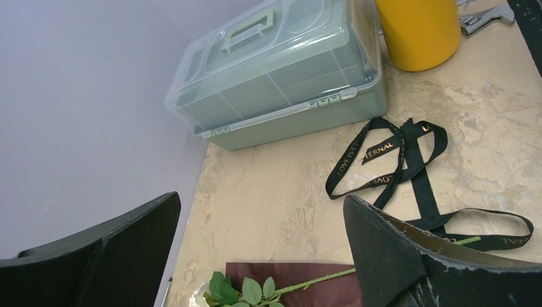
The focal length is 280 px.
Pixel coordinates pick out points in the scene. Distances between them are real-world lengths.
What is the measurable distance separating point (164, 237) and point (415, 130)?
0.454 meters

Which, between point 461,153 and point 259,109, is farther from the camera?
point 259,109

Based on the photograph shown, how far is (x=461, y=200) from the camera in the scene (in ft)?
1.268

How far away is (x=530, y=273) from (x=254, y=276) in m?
0.505

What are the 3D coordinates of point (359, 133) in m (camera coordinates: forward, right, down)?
(0.519, 0.160, -0.039)

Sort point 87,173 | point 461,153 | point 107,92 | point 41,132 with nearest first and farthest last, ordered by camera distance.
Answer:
point 461,153
point 41,132
point 87,173
point 107,92

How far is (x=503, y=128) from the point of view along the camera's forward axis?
0.400 metres

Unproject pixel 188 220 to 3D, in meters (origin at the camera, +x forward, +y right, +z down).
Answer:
(0.683, -0.213, 0.164)

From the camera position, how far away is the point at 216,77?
50.7 cm

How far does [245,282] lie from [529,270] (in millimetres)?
461

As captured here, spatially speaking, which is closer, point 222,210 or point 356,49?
point 356,49

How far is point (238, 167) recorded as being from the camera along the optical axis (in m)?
0.677

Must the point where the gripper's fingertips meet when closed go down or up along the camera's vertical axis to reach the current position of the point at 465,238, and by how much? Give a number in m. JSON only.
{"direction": "down", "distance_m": 0.087}

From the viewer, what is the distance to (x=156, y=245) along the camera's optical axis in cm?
11.9

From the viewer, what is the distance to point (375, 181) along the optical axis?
18.10 inches

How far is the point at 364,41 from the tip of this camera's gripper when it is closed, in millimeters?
350

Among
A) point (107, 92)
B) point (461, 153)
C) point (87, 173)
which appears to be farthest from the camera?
point (107, 92)

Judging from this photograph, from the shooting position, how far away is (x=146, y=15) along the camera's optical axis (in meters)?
0.692

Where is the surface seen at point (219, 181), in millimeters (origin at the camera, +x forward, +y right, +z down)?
(691, -138, 67)

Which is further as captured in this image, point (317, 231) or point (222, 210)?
point (222, 210)

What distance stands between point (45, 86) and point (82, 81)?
0.210 ft

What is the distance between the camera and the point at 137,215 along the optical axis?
0.106 meters

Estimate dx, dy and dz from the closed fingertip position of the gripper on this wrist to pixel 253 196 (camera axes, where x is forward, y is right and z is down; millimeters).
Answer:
(458, -39, 66)

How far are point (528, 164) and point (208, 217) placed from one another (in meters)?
0.590

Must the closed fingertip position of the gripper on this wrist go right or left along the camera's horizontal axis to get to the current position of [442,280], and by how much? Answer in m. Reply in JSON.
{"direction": "right", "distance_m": 0.046}

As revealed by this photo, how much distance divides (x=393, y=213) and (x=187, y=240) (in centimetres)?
46.7

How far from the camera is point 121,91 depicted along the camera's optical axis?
609 millimetres
